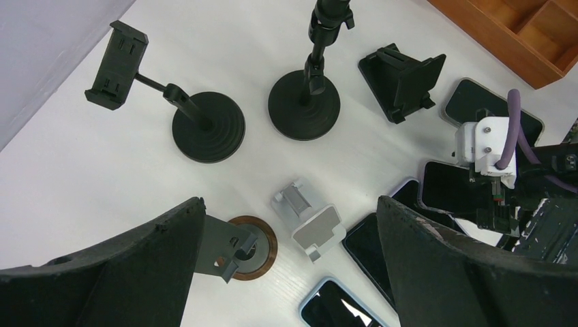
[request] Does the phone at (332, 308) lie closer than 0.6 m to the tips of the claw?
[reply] Yes
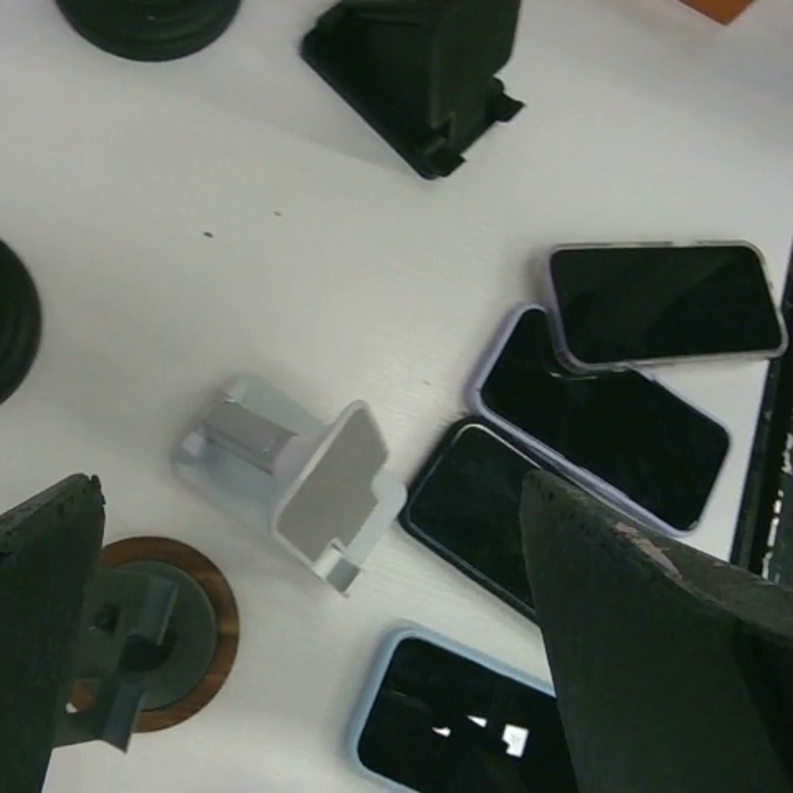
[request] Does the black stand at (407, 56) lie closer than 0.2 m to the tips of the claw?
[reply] No
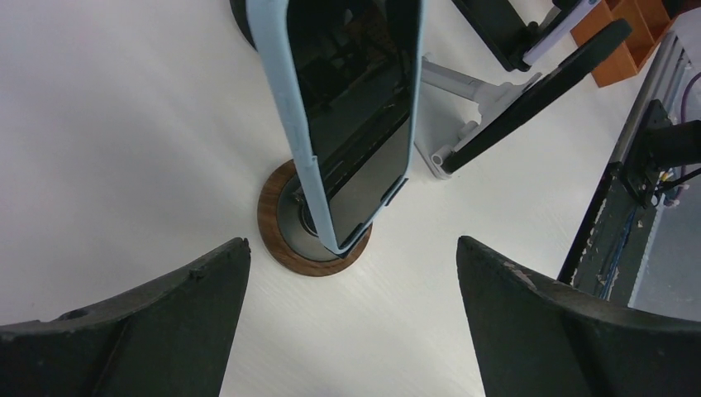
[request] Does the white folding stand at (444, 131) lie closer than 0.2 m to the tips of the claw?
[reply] No
